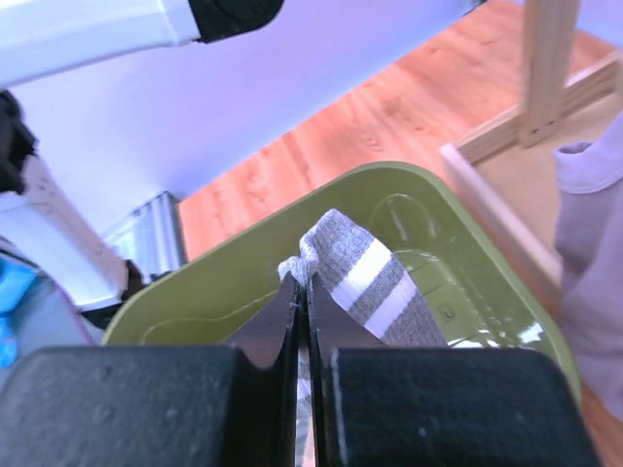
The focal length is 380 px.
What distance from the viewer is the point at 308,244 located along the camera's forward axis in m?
0.156

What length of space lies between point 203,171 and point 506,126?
22.09 inches

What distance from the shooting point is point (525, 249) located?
369mm

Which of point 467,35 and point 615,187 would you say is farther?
point 467,35

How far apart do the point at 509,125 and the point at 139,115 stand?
1.914 feet

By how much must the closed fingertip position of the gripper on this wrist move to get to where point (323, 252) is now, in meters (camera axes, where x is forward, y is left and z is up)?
(0.010, -0.008, 0.012)

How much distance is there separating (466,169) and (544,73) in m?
0.124

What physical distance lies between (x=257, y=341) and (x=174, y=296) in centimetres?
37.8

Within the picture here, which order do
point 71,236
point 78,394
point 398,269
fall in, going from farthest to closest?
point 71,236 → point 398,269 → point 78,394

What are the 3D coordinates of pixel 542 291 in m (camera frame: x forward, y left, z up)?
(0.378, -0.238, -0.060)

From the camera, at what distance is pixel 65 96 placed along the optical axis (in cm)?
59.5

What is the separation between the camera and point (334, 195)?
1.247ft

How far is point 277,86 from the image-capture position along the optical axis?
70.4cm

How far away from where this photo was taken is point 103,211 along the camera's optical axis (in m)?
0.764

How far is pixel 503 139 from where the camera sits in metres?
0.478

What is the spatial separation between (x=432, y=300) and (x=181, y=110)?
0.537 meters

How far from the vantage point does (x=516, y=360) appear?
34 mm

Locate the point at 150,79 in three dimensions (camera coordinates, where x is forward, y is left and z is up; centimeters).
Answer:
(62.1, 26.1, 25.4)

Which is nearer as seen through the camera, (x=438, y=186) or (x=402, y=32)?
(x=438, y=186)

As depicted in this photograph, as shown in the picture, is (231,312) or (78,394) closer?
(78,394)

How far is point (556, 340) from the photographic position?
0.222 metres

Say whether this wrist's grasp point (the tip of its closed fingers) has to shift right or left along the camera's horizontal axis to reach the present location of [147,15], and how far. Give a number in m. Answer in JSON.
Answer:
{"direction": "left", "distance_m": 0.103}

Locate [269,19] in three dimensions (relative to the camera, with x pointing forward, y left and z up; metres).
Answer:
(0.261, 0.027, 0.148)

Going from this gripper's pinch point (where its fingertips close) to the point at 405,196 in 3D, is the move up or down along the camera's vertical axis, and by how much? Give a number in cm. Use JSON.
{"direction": "up", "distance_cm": 5.5}

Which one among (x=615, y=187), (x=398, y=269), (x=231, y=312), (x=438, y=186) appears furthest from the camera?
(x=231, y=312)

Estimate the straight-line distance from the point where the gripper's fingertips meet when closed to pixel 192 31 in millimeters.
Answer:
201

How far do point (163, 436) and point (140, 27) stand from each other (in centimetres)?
28.3
